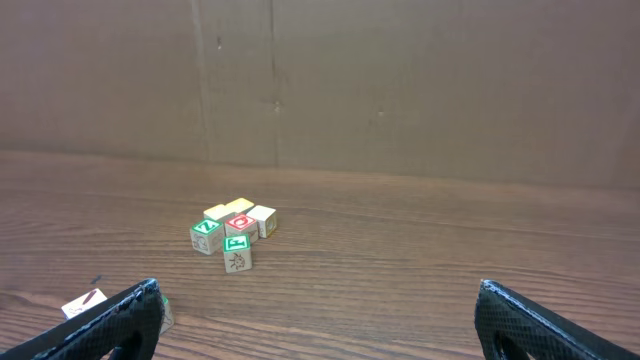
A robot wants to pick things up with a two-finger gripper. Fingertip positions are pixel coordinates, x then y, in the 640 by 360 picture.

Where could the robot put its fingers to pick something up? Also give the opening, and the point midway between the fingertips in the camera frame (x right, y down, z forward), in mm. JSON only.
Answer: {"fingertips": [[216, 262], [259, 256]], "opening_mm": 50, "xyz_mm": [-93, 96, 385]}

